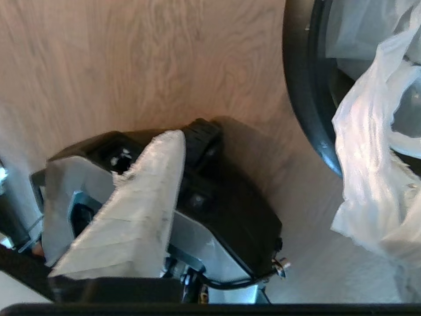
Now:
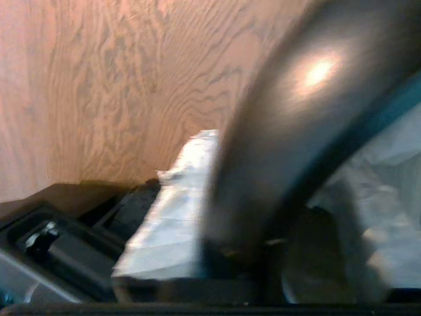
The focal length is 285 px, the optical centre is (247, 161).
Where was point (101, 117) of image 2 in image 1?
[152, 69]
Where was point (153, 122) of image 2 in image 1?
[198, 68]
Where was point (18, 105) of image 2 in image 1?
[80, 67]
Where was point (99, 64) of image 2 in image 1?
[149, 19]
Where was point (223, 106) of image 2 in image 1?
[260, 44]
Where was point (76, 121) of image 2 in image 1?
[130, 75]
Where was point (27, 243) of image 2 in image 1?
[112, 163]
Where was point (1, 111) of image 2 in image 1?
[66, 75]
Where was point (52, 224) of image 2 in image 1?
[127, 150]
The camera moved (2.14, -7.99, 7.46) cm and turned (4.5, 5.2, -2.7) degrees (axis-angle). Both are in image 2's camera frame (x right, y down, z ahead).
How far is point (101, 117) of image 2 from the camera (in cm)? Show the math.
Same point in image 1: (152, 69)
Lens distortion: small
With the camera's turn undone = (152, 69) rotated by (-4.5, -5.2, 2.7) degrees = (129, 85)
Parallax in y = 85 - 117 = -32 px
Pixels from centre = 85 - 161 = -76 px
Depth = (focal length × move down - pixels from centre × move ahead) / parallax = (285 × (-7.99) - (-76) × 7.46) / (-32) = (-2277.15 - (-566.96)) / (-32) = -1710.19 / (-32) = 53.4 cm
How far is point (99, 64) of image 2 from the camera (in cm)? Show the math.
Same point in image 1: (149, 19)
Lens distortion: small
With the camera's turn undone = (149, 19) rotated by (-4.5, -5.2, 2.7) degrees = (130, 37)
Parallax in x = 130 - 99 = 31 px
Pixels from centre = 130 - 247 = -117 px
Depth = (focal length × move right - pixels from centre × move ahead) / parallax = (285 × 2.14 - (-117) × 7.46) / 31 = (609.9 - (-872.82)) / 31 = 1482.72 / 31 = 47.8 cm
